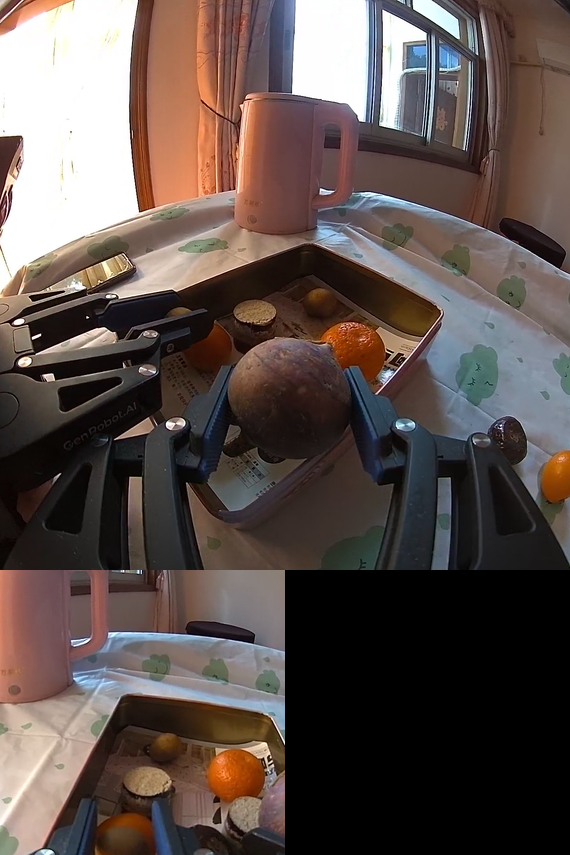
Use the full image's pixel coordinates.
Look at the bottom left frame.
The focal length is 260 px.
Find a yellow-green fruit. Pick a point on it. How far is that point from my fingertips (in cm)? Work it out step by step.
Where the fingertips would meet: at (123, 808), depth ≈ 13.1 cm
Yellow-green fruit: at (166, 747), depth ≈ 21.9 cm
Forward = object depth - fingertip depth = 21.9 - 13.1 = 8.8 cm
Right of the fingertips ≈ 3.7 cm
Down from the fingertips ≈ -2.9 cm
Straight-line distance = √(forward² + right² + down²) = √(8.8² + 3.7² + (-2.9)²) = 10.0 cm
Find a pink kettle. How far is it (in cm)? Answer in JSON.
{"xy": [42, 621], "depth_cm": 29.8}
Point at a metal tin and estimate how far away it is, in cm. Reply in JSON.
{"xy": [186, 710], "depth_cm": 24.4}
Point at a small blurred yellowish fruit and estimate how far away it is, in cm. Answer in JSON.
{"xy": [121, 849], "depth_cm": 13.2}
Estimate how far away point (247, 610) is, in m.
2.065
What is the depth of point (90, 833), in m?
0.099
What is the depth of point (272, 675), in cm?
37.4
